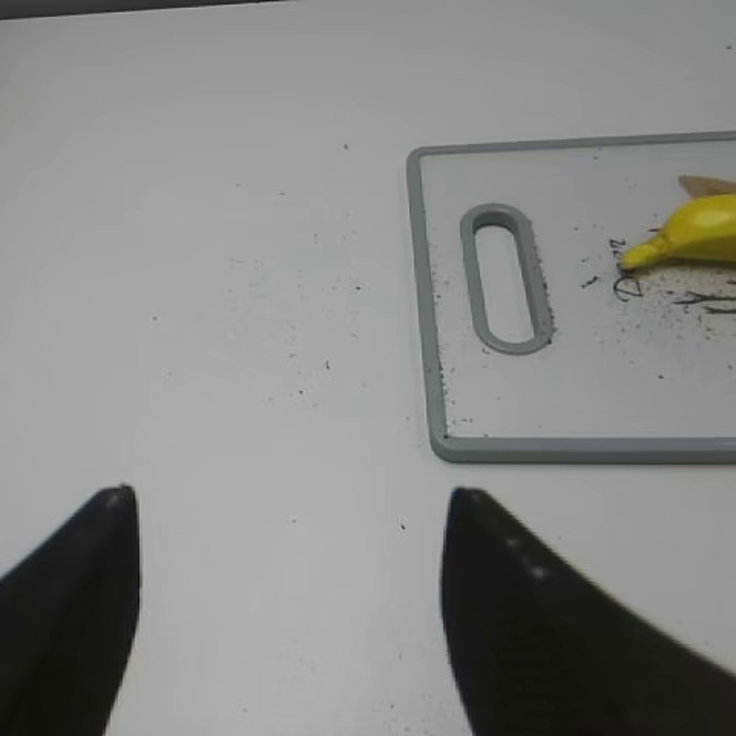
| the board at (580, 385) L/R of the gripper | Right |
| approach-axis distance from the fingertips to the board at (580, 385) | 24.4 centimetres |
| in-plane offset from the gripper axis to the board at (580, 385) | Right: 14.6 centimetres, down: 7.7 centimetres |
